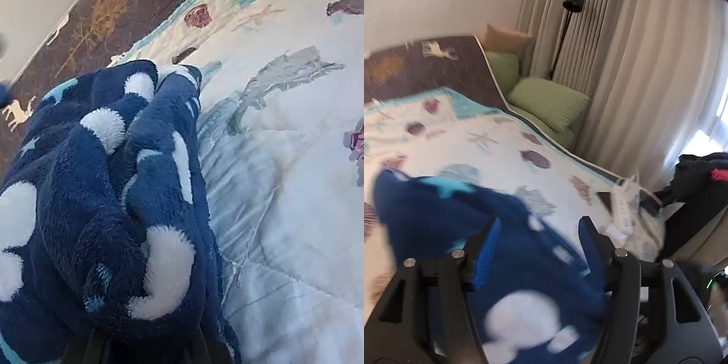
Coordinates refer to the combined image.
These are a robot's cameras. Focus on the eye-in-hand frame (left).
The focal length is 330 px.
Tell me the distance between the camera and the spot at [254, 300].
A. 5.7 inches B. 12.0 inches C. 2.7 inches
A
Which is closest to the camera between the white quilt @ [356, 282] and the spot at [160, 11]?
A. the white quilt @ [356, 282] B. the spot at [160, 11]
A
Checking: how far is the spot at [230, 13] from my camera right now?
A. 20.8 inches B. 33.5 inches
B
Under 30 inches from the camera, the spot at [126, 19]?
A. No B. Yes
A
Measure the straight-line distance from the white quilt @ [356, 282] to the spot at [160, 11].
A. 138.2 inches B. 246.2 inches C. 43.5 inches D. 77.6 inches
C
